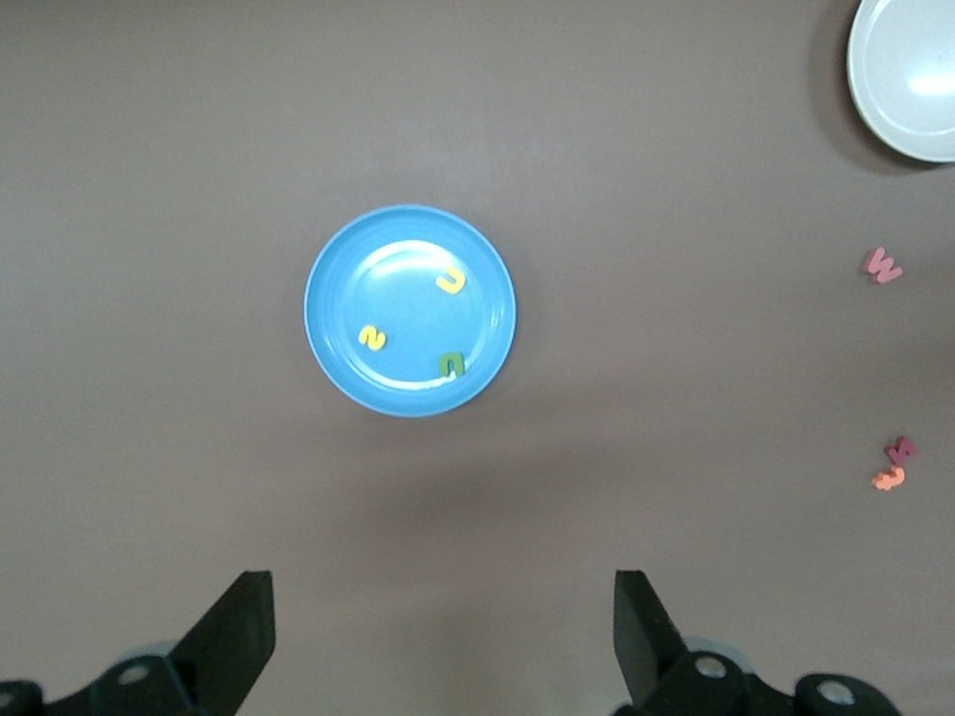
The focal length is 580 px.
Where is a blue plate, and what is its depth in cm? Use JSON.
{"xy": [405, 385], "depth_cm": 56.5}
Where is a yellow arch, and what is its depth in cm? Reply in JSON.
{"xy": [449, 278], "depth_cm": 55.2}
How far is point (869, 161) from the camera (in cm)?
54.8
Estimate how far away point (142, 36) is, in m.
0.517
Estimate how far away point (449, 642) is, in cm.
62.0
